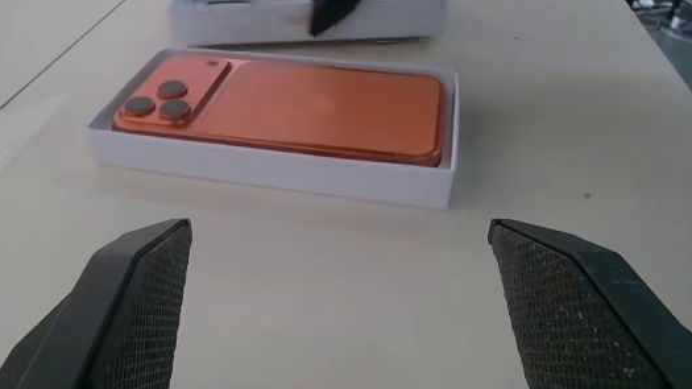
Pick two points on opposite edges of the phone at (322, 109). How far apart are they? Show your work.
Physical size ≈ 15.7 cm
Edge pixels: (135, 91), (443, 122)
Apparent size = √((443 − 135)² + (122 − 91)²) = 310 px
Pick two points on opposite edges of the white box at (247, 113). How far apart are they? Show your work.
Physical size ≈ 17.4 cm
Edge pixels: (113, 97), (457, 140)
Apparent size = √((457 − 113)² + (140 − 97)²) = 347 px
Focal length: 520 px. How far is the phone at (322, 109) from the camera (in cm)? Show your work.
Depth = focal length × physical size / apparent size = 520 × 15.7 / 310 = 26.3 cm
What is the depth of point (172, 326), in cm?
8.9
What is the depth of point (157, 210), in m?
0.242
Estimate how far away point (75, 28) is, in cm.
39.9
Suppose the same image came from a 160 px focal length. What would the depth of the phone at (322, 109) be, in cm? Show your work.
Depth = focal length × physical size / apparent size = 160 × 15.7 / 310 = 8.1 cm
